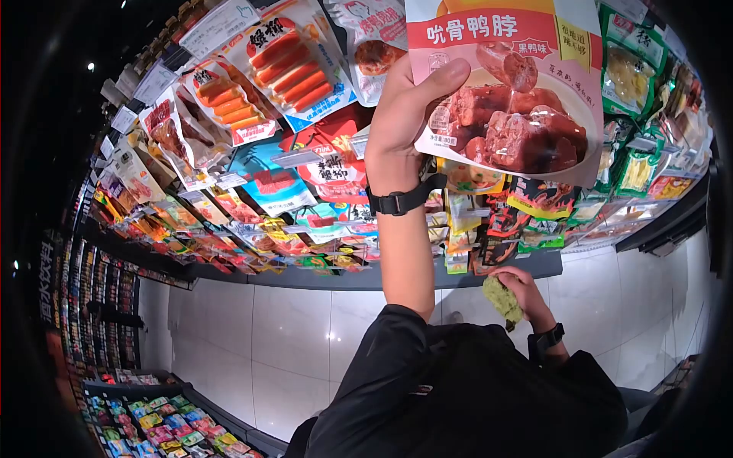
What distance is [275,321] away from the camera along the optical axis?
69.20 inches

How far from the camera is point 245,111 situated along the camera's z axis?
1.141ft

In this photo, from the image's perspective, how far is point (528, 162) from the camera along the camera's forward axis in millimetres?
141

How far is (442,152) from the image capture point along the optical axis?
7.52 inches

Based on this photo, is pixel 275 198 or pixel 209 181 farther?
pixel 275 198

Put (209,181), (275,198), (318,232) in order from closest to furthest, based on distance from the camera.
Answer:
(209,181)
(275,198)
(318,232)

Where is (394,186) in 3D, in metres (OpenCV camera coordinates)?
(0.024, -0.036, 0.247)

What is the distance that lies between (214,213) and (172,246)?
3.926 feet

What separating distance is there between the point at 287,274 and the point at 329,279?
0.350 m

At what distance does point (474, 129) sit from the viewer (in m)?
0.160

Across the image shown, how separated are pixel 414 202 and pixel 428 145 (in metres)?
0.076

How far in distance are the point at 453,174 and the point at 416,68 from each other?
0.375 metres

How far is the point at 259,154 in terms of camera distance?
497 mm

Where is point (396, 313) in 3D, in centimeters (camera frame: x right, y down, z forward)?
(3.5, 13.3, 31.4)

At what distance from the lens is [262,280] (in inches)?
70.17

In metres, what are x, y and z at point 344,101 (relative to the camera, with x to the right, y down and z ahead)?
(-0.048, -0.203, 0.366)

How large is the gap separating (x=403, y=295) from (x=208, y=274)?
2646 mm

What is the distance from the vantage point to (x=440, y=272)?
4.574ft

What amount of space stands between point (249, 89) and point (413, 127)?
334 millimetres

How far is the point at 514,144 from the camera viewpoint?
140 mm

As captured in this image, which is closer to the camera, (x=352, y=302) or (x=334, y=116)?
(x=334, y=116)

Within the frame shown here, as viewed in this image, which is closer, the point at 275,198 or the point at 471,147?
the point at 471,147

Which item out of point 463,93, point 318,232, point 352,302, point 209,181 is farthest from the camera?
point 352,302
